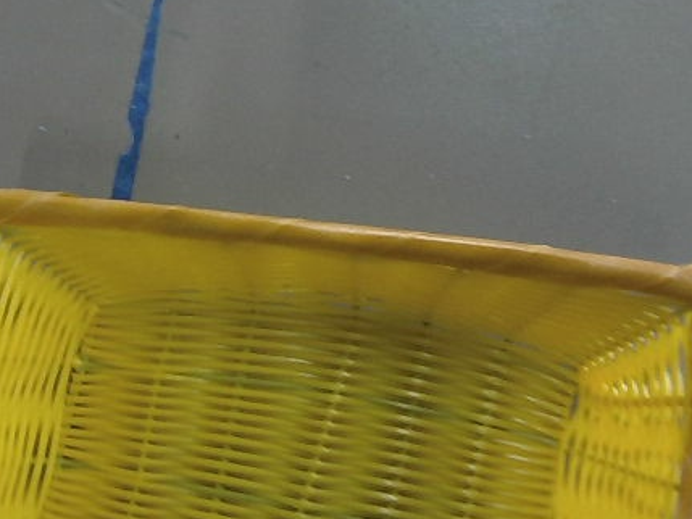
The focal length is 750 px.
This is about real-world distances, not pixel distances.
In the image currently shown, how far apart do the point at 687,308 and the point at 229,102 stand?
0.212 meters

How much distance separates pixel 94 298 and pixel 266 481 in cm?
10.8

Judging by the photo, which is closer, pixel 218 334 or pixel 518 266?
pixel 518 266

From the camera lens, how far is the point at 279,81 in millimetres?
345

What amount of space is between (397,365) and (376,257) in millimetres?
69

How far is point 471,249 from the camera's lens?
26.7 cm

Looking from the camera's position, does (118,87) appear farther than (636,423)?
Yes

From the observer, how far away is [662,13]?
13.22 inches

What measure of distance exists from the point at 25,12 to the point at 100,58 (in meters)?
0.048

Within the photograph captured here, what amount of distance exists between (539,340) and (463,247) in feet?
0.234

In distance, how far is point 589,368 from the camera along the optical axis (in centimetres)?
31.1

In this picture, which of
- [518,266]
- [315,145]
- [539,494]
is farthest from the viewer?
[315,145]

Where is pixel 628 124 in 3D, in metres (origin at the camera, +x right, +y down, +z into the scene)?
(0.126, -0.060, 0.333)

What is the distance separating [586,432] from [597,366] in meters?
0.027

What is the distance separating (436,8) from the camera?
343mm

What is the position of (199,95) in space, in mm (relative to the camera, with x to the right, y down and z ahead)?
(-70, -78, 347)

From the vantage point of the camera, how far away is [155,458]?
32.5 centimetres

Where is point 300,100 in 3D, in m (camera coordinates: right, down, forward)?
(-0.021, -0.074, 0.344)

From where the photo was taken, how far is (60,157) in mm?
349

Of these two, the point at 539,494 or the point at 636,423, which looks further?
the point at 539,494

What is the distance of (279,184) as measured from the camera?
34.1 cm

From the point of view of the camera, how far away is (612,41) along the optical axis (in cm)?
33.6

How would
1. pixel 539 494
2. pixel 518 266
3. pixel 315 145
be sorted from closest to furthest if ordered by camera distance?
1. pixel 518 266
2. pixel 539 494
3. pixel 315 145
